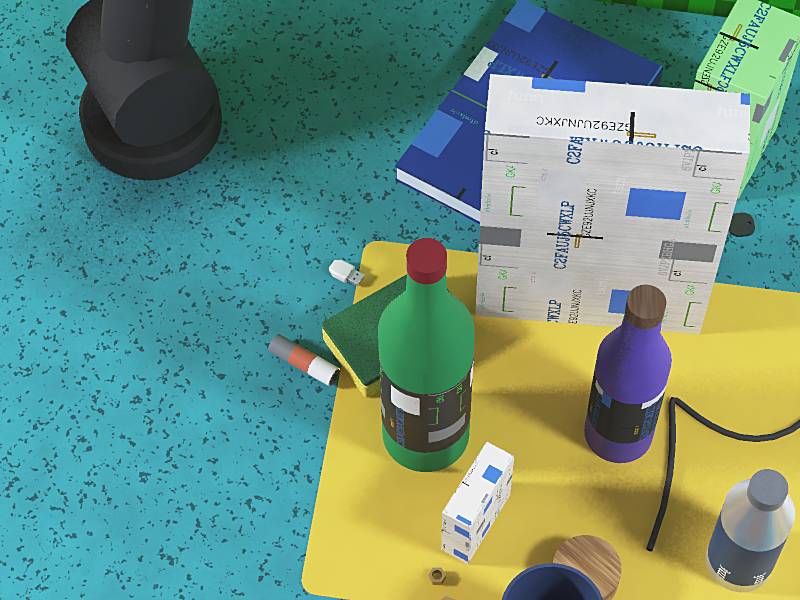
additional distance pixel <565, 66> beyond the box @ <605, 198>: 0.30 m
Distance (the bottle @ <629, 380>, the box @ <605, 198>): 0.15 m
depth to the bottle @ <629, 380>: 1.48 m
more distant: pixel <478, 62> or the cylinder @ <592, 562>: Pixel <478, 62>
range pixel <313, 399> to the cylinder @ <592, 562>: 0.29 m
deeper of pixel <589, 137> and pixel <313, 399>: Pixel <313, 399>
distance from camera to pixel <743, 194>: 1.74 m
